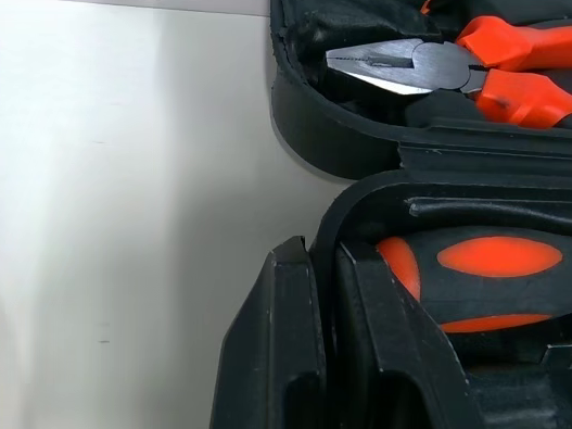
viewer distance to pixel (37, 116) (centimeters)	11.7
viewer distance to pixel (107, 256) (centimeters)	10.3
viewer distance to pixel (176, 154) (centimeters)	12.0
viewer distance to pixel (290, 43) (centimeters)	11.3
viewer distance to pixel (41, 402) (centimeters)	8.7
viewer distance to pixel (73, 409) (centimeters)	8.7
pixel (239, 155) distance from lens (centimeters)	12.3
